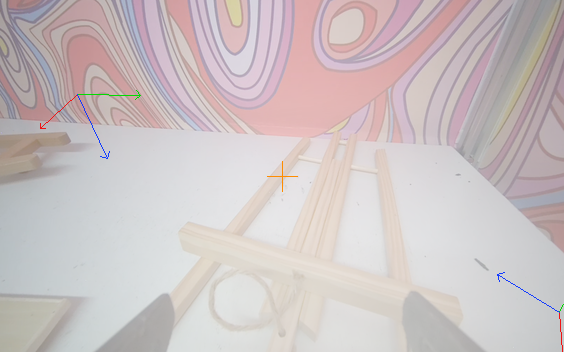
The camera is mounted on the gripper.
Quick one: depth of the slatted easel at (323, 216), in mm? 281 mm
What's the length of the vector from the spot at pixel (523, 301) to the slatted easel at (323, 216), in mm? 190 mm
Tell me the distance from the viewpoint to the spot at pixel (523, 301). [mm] 201 mm
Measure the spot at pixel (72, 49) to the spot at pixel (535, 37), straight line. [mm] 808 mm
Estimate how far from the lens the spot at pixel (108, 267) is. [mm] 233 mm
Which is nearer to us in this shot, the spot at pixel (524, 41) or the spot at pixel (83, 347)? the spot at pixel (83, 347)
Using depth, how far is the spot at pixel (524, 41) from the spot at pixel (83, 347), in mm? 625 mm
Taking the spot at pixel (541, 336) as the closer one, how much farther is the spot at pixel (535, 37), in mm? 153 mm
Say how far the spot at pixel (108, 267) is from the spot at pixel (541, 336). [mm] 373 mm
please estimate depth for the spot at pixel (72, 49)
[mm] 481 mm
